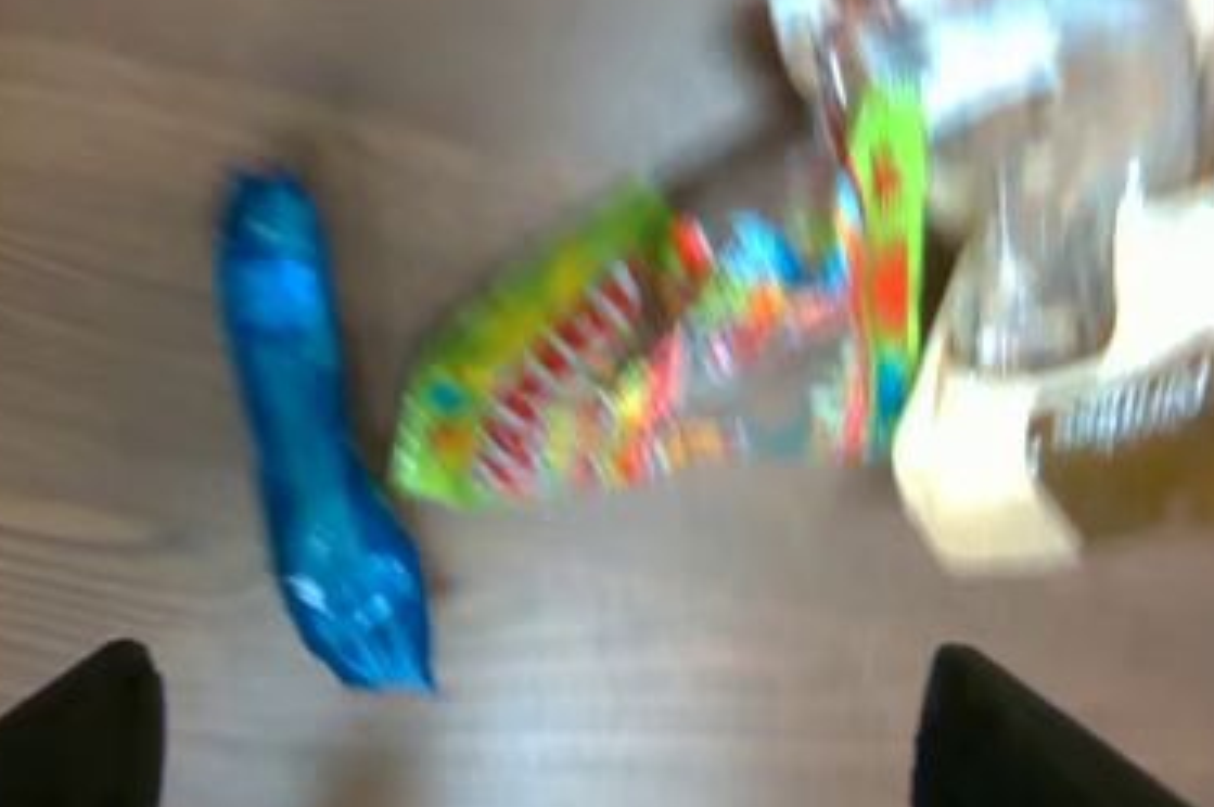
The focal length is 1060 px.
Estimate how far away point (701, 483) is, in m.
0.386
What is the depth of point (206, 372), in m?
0.379
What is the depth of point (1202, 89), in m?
0.331
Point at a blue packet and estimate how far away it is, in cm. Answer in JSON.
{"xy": [346, 564], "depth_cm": 34.8}
